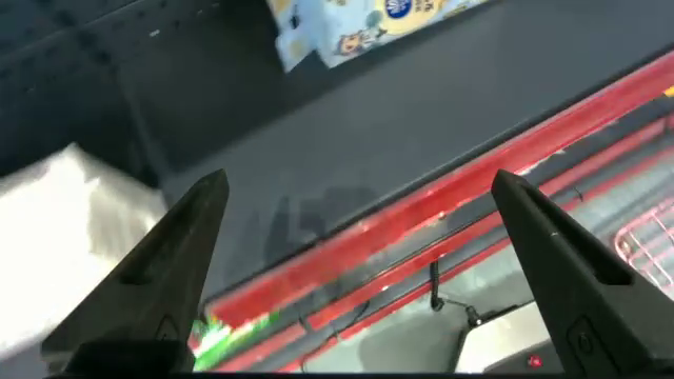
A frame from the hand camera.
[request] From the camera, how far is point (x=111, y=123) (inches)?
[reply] Close to 14.9 inches.
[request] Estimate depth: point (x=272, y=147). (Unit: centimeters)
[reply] That's 33.1 centimeters.
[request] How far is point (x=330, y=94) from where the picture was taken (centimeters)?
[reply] Roughly 34.6 centimeters.
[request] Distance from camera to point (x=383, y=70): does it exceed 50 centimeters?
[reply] no
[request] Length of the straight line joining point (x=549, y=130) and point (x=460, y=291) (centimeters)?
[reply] I'd say 88.4 centimeters.
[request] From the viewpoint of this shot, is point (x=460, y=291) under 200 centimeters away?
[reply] yes
